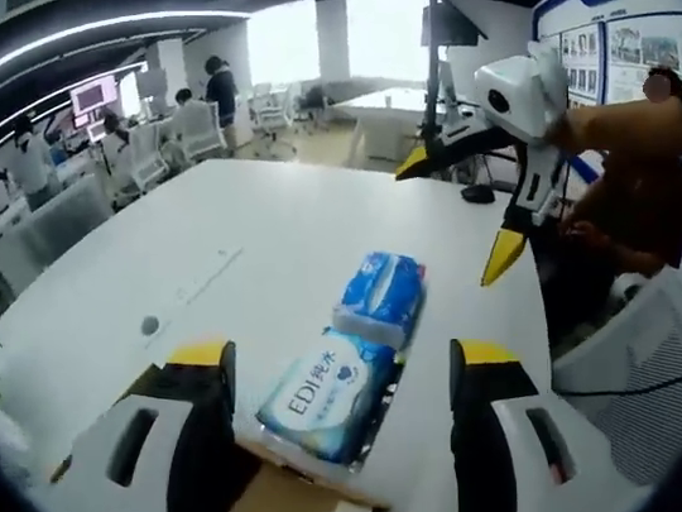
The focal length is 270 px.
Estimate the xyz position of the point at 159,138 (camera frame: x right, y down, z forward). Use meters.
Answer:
(-1.917, -1.179, 2.138)

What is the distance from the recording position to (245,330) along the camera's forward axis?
364 mm

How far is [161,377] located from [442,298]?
393 millimetres

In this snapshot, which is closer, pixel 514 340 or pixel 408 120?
pixel 514 340

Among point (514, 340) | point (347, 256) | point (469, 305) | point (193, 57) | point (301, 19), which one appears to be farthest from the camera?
point (193, 57)

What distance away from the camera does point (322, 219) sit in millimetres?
588

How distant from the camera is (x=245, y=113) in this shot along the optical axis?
3.48 meters

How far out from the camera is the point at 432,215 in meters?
0.58

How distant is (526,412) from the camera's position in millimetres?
52

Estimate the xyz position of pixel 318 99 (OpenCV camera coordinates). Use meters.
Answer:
(-0.375, -2.651, 3.995)

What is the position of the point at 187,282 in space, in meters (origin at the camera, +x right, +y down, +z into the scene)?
(-0.283, 0.056, 0.438)

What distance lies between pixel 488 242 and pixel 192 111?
2.87m

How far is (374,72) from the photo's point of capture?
3.93m

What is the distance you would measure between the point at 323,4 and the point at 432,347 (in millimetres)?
5559

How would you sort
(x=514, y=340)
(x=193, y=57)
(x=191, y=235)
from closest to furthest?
(x=514, y=340) → (x=191, y=235) → (x=193, y=57)

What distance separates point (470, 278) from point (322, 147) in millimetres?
3329

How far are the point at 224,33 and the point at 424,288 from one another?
652.6 centimetres

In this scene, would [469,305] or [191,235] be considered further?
[191,235]

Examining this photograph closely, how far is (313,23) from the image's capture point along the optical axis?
3.56m

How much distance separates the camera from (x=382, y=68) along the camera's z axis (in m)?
3.85

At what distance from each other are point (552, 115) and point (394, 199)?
0.51m

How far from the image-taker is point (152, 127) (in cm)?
187.1

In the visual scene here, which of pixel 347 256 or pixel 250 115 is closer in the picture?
pixel 347 256
